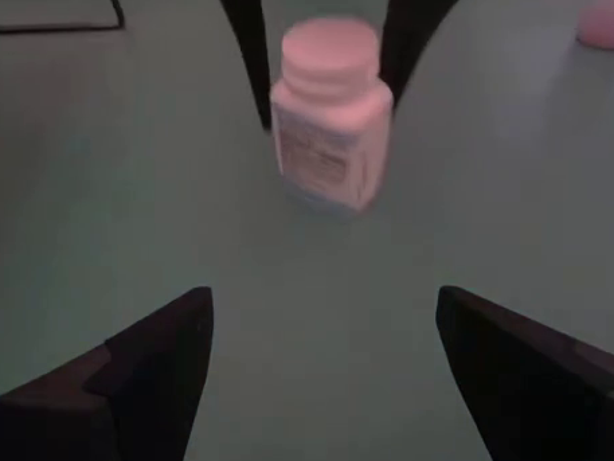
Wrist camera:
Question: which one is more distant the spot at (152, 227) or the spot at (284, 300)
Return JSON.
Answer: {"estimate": "spot at (152, 227)"}

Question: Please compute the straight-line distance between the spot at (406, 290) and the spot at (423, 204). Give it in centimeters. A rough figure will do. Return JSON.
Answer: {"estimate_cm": 6}

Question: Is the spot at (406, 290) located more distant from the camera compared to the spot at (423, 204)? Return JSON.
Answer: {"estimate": false}

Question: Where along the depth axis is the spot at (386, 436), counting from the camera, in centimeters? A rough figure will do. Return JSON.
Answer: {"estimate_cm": 16}

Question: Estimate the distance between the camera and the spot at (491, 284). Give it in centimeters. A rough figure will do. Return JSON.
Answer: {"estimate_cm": 20}

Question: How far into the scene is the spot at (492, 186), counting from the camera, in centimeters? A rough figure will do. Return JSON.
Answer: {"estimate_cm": 24}

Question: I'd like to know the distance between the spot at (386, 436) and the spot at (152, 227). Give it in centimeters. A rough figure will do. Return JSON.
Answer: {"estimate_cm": 16}

